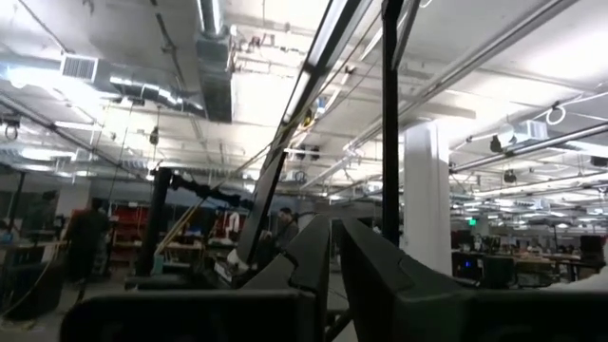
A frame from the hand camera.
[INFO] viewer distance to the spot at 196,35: 8.7 feet
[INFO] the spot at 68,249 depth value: 13.1 feet
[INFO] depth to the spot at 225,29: 8.7 feet
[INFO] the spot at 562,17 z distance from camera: 7.9 feet
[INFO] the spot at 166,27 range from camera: 9.2 feet
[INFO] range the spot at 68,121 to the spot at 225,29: 11.1 feet
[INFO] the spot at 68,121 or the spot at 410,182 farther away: the spot at 68,121
